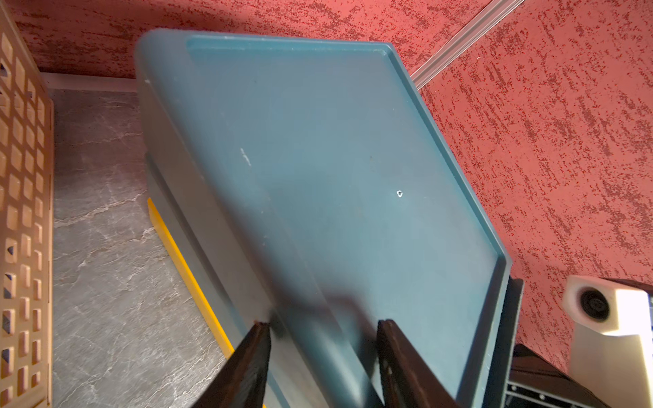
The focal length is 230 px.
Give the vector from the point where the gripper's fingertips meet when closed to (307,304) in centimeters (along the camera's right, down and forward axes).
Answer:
(-0.6, -1.8, -1.6)

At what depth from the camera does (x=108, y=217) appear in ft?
0.76

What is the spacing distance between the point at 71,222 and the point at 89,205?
0.02 metres

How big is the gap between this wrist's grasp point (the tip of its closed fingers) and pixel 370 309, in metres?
0.02

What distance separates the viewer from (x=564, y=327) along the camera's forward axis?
534 millimetres

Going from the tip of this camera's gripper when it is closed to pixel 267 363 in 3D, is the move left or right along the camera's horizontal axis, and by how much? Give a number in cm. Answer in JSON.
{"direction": "left", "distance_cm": 2.3}

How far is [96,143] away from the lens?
0.803 ft

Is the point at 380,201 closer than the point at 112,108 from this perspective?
Yes

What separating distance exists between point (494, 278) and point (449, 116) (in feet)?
1.82

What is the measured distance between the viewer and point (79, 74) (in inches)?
10.71

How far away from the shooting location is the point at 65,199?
21.8 centimetres

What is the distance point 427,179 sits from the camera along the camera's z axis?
16.5cm

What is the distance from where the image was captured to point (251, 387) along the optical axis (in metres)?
0.07

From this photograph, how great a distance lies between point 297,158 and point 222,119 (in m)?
0.03

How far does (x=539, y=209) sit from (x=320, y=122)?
0.64 metres

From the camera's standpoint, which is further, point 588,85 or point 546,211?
point 546,211

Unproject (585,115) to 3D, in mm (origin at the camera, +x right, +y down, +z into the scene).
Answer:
(504, -157, 440)

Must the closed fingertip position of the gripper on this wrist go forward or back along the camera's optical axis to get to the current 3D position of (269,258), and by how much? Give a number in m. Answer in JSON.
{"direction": "back", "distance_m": 0.017}

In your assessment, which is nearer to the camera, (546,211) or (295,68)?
(295,68)

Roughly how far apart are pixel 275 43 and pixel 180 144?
69 millimetres

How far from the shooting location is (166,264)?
0.804 feet

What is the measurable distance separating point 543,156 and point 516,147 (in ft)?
0.17

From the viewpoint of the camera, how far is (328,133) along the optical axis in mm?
123

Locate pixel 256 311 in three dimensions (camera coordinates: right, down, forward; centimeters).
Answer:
(-2.8, 4.3, 9.6)

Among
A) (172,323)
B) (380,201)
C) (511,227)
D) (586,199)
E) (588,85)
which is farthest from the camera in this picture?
(511,227)

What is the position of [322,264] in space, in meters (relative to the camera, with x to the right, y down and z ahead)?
(0.000, 0.024, 0.095)

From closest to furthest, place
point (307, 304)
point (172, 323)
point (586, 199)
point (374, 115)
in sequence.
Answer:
point (307, 304), point (374, 115), point (172, 323), point (586, 199)
